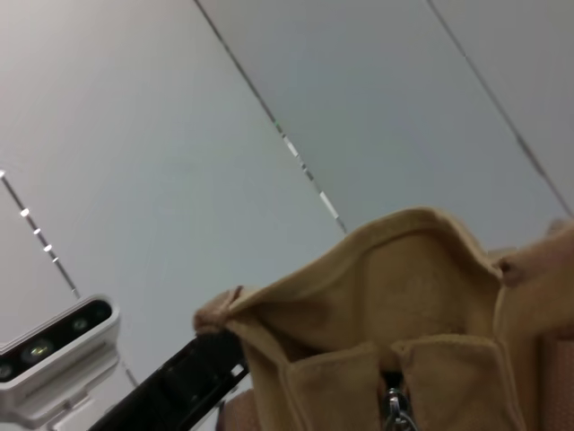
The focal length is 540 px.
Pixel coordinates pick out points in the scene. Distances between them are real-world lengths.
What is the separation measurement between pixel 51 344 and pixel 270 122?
2.166 ft

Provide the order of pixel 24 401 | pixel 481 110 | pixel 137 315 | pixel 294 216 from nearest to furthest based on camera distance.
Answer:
pixel 24 401 → pixel 481 110 → pixel 137 315 → pixel 294 216

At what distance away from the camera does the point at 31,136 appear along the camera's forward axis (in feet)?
2.54

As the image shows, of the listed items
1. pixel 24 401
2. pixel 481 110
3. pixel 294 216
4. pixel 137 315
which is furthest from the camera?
pixel 294 216

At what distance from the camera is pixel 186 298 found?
2.563 feet

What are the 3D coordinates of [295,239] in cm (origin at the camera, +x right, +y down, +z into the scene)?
(0.4, 3.6, 86.0)

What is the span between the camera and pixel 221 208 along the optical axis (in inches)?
32.87

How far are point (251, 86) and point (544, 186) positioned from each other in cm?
50.8

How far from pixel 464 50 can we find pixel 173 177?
1.502 ft

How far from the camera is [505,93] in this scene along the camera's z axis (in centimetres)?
53.9

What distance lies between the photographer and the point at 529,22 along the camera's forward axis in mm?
488

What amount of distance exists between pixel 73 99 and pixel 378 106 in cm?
44.9

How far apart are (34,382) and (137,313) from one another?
492mm

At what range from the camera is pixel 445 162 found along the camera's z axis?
63.8cm

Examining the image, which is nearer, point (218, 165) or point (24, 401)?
point (24, 401)

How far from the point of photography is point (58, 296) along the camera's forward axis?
0.73 m

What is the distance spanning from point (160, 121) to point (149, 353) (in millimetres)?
346

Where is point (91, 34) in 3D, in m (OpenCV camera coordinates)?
(-0.310, -0.280, 0.842)

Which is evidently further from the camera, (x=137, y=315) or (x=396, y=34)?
(x=137, y=315)

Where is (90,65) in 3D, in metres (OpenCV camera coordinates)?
(-0.307, -0.228, 0.828)

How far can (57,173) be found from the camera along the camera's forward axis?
0.77 m

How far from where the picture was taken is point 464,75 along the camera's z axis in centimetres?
56.6

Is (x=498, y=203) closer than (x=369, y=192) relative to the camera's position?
Yes
